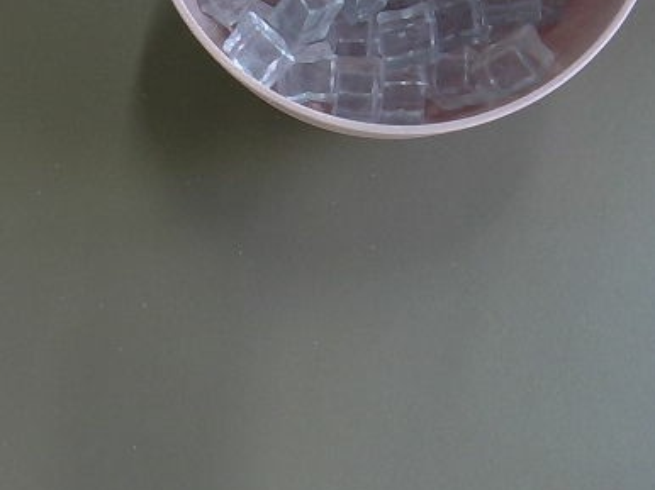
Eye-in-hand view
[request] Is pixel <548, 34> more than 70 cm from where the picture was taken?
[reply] no
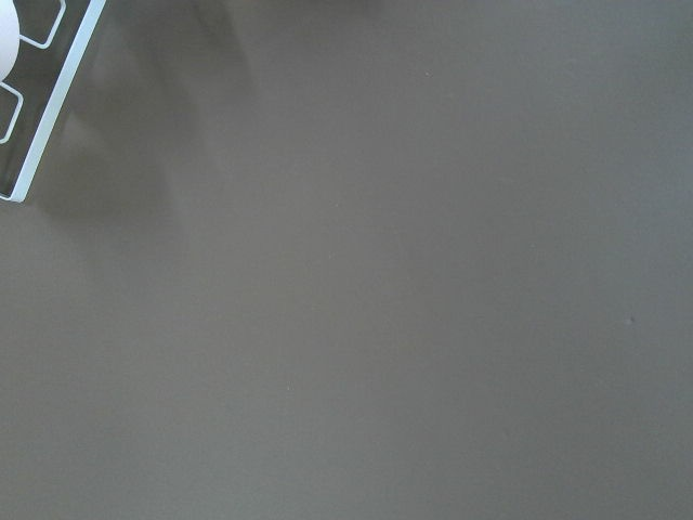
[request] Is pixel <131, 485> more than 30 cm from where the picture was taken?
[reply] yes
